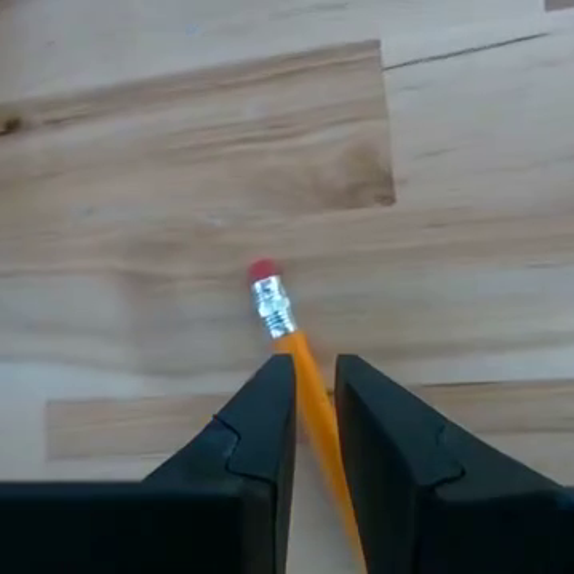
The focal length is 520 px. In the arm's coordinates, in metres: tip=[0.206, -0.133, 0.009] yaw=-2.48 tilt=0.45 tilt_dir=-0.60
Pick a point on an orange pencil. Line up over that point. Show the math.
Orange pencil: at (317, 411)
Going straight down, the gripper lands at: (326, 371)
Error right in the image ~ -0.002 m
Error up in the image ~ -0.010 m
Image right, in the arm's axes = (cos(yaw), sin(yaw)) = (cos(-2.48), sin(-2.48)) = (-0.789, -0.614)
Image up, in the arm's axes = (-sin(yaw), cos(yaw)) = (0.614, -0.789)
Move = error right * image right + error up * image up = -0.002 * (-0.789, -0.614) + (-0.010) * (0.614, -0.789) = (-0.005, 0.009) m
Target = tip + move = (0.206, -0.133) + (-0.005, 0.009) = (0.201, -0.124) m
Distance to move = sqrt((-0.005)**2 + 0.009**2) = 0.010 m
Lined up already (within 0.02 m)? 0.010 < 0.02, so yes
